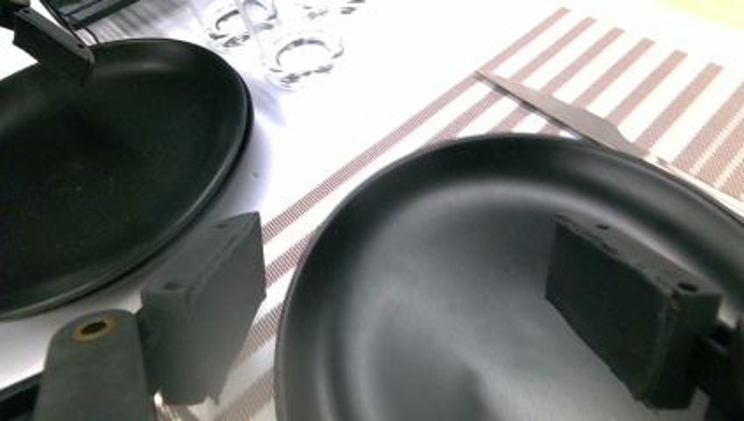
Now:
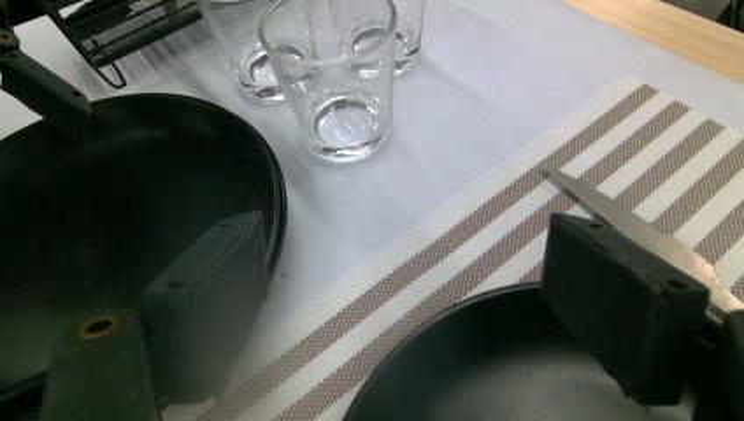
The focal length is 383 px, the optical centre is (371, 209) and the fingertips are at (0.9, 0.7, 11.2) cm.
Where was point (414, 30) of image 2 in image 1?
out of view
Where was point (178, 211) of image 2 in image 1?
[157, 129]
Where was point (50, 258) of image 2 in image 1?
[43, 174]
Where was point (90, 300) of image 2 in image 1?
[83, 200]
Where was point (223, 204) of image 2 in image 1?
[198, 121]
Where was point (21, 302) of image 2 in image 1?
[20, 208]
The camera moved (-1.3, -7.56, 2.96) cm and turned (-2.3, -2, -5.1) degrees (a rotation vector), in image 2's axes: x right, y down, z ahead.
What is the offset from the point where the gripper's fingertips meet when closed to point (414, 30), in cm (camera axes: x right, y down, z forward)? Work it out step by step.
In image 1: out of view, so can't triangulate
Estimated depth ≈ 28.1 cm
Right of the camera = (x - centre x) * depth / focal length = (414 - 371) * 28.1 / 383 = 3.2 cm
Down from the camera = (y - centre y) * depth / focal length = (30 - 209) * 28.1 / 383 = -13.1 cm
From the fingertips = (right, down, depth) - fingertips = (3.2, -13.1, 28.1) - (0.9, 0.7, 11.2) = (2.3, -13.8, 16.9) cm
Between the fingers? no
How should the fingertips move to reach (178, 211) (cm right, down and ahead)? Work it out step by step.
In image 1: (157, 129)
Lens distortion: small
Without the rotation = (157, 129) rotated by (2.3, 2, 5.1) degrees = (181, 96)
Parallax in y = 96 - 211 = -115 px
Pixels from centre = 96 - 209 = -113 px
Depth = (focal length * move down - pixels from centre * move ahead) / parallax = (383 * (-7.56) - (-113) * 2.96) / (-115) = (-2895.48 - (-334.48)) / (-115) = -2561 / (-115) = 22.3 cm
Right of the camera = (x - centre x) * depth / focal length = (178 - 371) * 22.3 / 383 = -11.2 cm
Down from the camera = (y - centre y) * depth / focal length = (211 - 209) * 22.3 / 383 = 0.1 cm
From the fingertips = (right, down, depth) - fingertips = (-11.2, 0.1, 22.3) - (0.9, 0.7, 11.2) = (-12.1, -0.6, 11.1) cm
Between the fingers? no
